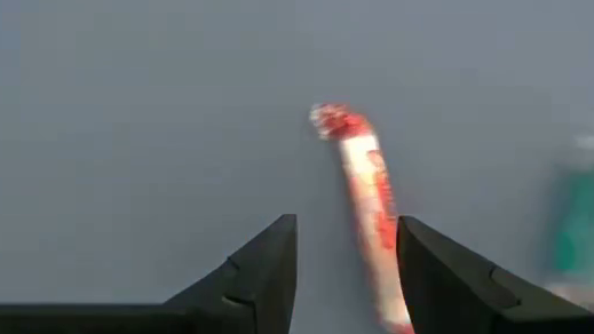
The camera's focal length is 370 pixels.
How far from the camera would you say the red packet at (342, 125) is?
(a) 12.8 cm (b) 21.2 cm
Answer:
a
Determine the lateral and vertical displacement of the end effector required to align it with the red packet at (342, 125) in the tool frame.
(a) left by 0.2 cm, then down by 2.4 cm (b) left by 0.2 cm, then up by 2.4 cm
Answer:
b
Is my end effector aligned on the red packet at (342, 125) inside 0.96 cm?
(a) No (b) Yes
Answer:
a
